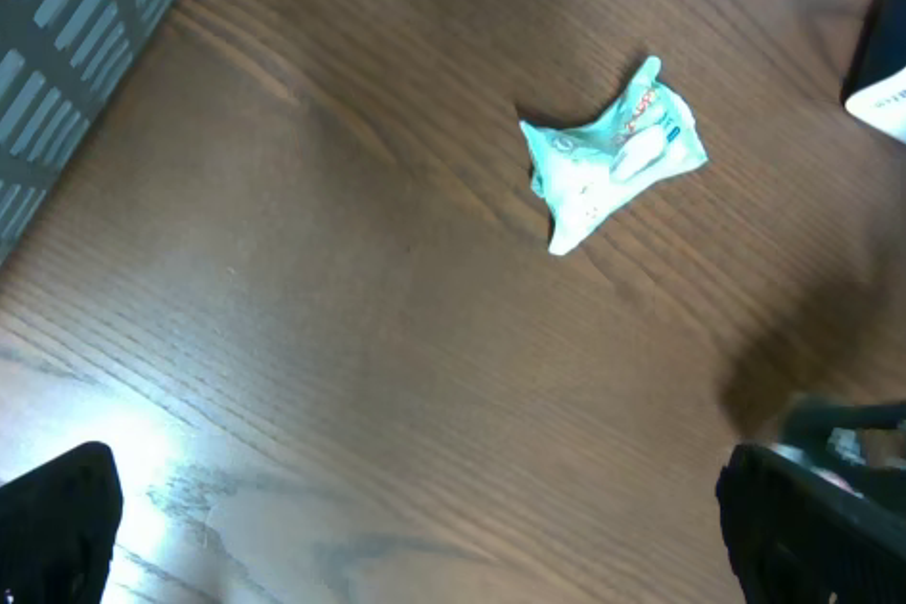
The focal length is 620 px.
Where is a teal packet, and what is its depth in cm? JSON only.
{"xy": [604, 160], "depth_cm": 36.2}
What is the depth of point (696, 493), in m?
0.412
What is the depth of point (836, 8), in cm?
44.1
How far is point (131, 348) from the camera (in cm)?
33.2
